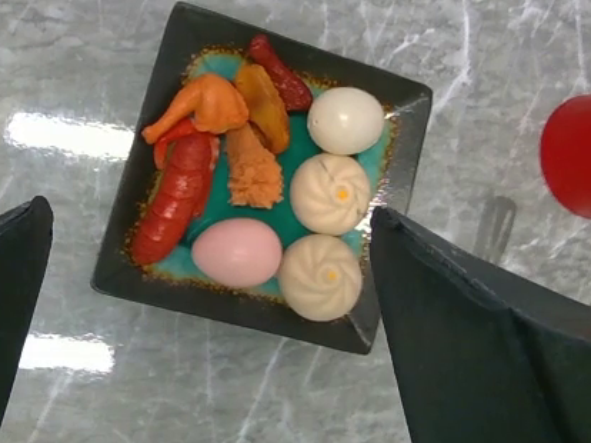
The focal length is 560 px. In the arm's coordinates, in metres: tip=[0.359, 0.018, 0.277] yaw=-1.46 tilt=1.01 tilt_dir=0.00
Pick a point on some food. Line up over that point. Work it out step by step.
Food: at (344, 116)
Spot straight below the gripper: (161, 216)
Gap right in the picture ≈ 0.122 m
Gap up in the picture ≈ 0.070 m
Picture right, in the arm's axes = (cos(yaw), sin(yaw)) = (cos(-1.46), sin(-1.46)) = (0.111, -0.994)
Picture up, in the arm's axes = (-sin(yaw), cos(yaw)) = (0.994, 0.111)
Move = gap right · picture right + gap up · picture up = 0.122 · (0.111, -0.994) + 0.070 · (0.994, 0.111) = (0.083, -0.113) m
Goal = tip + move = (0.359, 0.018) + (0.083, -0.113) = (0.442, -0.095) m
Distance to move = √(0.083² + (-0.113)²) = 0.140 m
Lined up already (within 0.02 m)? 0.140 ≥ 0.02, so no
